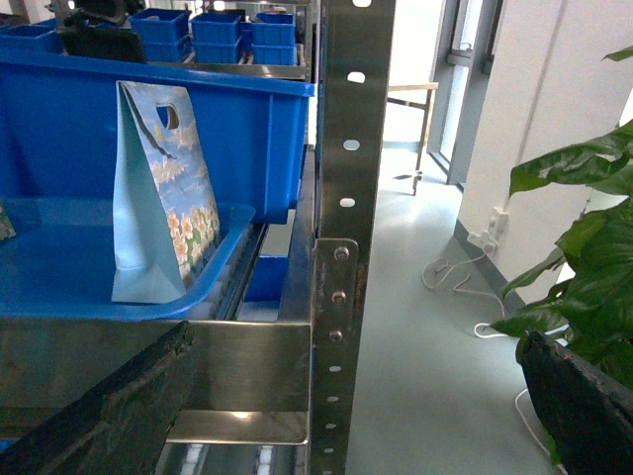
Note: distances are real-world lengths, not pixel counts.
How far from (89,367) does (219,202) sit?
0.858 feet

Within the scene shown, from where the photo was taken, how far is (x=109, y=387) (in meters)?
0.073

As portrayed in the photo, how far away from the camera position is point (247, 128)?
45.2 centimetres

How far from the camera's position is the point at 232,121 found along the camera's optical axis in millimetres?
448

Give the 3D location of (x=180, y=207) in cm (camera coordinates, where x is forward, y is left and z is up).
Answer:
(29.6, 10.7, 2.7)

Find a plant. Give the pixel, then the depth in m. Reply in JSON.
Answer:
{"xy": [584, 257], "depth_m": 0.831}

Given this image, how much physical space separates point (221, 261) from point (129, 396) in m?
0.234

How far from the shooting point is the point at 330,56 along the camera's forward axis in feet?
0.912

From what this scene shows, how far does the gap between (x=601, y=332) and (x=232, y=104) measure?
818 millimetres

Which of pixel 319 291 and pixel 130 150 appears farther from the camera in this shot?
pixel 319 291

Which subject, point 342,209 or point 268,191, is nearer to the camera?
point 342,209

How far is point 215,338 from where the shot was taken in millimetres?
239

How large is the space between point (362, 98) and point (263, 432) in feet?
0.811

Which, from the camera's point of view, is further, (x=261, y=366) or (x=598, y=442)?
(x=261, y=366)

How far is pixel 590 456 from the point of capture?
0.249ft

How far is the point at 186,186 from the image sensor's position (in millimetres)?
318

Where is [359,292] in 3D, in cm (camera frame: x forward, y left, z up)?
(38.4, -3.5, -4.8)

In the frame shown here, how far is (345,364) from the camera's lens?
434 millimetres
